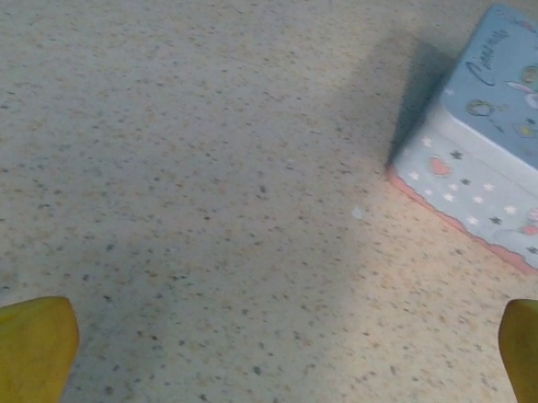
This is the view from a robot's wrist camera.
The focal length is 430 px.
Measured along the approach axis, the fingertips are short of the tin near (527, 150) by 15.6 cm.
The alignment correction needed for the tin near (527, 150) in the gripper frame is 13.8 cm right and 3.0 cm down.
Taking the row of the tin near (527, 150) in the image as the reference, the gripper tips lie below it.
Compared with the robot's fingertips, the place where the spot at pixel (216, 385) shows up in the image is lower.
